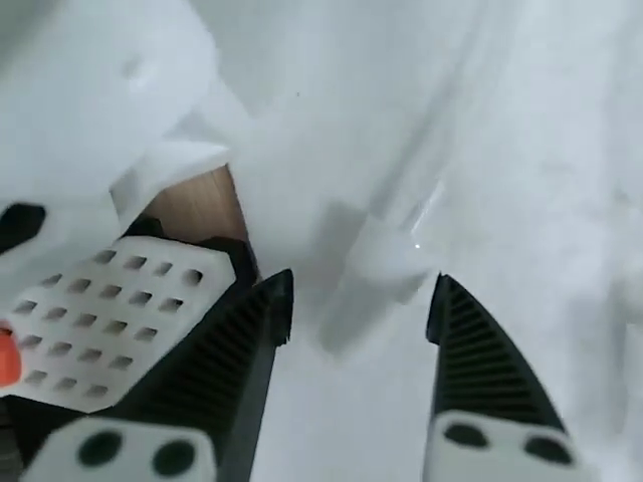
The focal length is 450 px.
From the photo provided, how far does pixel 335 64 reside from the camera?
161 mm

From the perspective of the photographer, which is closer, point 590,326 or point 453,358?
point 453,358

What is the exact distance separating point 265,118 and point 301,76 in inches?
0.78

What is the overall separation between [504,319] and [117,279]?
0.125 meters

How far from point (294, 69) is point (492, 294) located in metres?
0.104

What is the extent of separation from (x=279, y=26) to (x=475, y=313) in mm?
121

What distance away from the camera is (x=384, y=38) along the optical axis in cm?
15.8

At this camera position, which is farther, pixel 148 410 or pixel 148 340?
pixel 148 340

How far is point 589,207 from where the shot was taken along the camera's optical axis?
0.146 m

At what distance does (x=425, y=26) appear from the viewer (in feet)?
0.519

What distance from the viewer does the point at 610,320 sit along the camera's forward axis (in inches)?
5.62

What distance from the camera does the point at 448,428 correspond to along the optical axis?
0.258ft

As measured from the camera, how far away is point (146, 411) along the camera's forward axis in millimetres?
85

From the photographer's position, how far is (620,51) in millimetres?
149

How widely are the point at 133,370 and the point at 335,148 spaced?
98 mm

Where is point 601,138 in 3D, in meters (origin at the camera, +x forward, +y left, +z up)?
(0.147, -0.087, 0.033)

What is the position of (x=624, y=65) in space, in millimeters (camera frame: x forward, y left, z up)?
(148, -96, 58)

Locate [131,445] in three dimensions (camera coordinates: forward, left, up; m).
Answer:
(0.073, 0.032, -0.033)

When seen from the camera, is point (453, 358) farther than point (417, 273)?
No

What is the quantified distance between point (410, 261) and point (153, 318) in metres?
0.085

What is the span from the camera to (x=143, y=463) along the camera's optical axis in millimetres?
71
